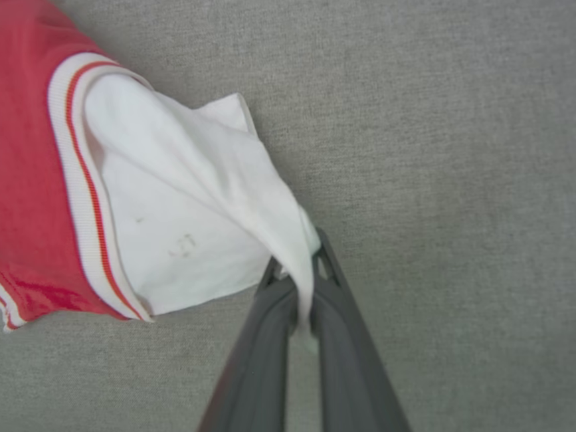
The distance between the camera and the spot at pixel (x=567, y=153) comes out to 14 centimeters.
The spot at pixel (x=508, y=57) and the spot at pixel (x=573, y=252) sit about 10 centimeters from each other.
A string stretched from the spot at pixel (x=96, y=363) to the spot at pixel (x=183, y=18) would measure 19 centimeters.
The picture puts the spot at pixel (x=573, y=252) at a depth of 14 centimeters.
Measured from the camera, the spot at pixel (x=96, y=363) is 17 centimeters away.
